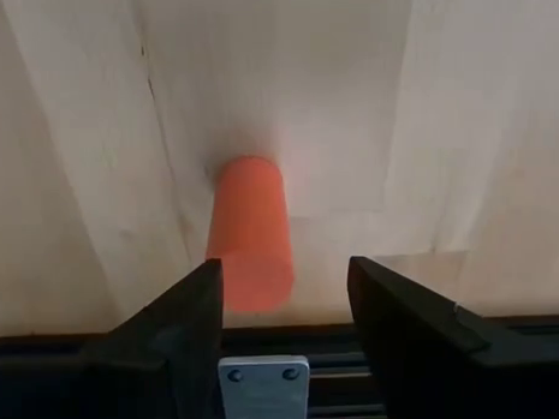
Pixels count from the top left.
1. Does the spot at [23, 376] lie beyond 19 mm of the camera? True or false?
true
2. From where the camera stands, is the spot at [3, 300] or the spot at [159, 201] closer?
spot at [159, 201]
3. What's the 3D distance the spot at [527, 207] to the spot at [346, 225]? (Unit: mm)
83
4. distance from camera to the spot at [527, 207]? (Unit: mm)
189
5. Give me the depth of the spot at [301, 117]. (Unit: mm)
157
